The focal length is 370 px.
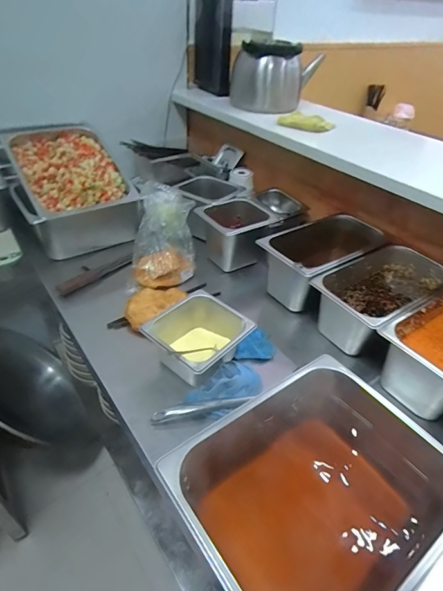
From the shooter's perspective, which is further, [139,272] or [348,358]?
[139,272]

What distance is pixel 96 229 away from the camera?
1039 millimetres

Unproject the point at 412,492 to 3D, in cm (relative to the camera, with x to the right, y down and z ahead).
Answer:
(24.4, 25.2, 46.4)

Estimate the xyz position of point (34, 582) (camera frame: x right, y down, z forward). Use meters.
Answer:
(-0.572, 0.877, 1.104)

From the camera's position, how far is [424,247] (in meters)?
0.901

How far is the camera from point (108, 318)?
0.857 m

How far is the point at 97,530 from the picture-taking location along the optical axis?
1.228 meters

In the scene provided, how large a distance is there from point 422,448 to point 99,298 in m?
0.758

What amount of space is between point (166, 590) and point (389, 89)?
2.598 meters

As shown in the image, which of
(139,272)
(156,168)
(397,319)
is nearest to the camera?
(397,319)

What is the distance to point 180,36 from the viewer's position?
1302 mm

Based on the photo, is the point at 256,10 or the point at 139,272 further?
the point at 256,10

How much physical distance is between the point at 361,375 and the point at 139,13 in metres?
1.164

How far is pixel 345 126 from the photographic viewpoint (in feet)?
3.662

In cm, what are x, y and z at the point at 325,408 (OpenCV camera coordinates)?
(15.6, 16.8, 54.4)

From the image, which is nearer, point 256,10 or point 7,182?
point 7,182

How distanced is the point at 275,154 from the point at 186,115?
541 mm

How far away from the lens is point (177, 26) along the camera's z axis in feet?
4.137

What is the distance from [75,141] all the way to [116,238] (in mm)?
307

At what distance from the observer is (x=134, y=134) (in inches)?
56.51

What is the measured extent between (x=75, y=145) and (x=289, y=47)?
713mm

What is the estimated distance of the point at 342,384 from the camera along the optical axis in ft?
1.811

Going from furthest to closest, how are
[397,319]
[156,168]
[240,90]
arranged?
1. [156,168]
2. [240,90]
3. [397,319]
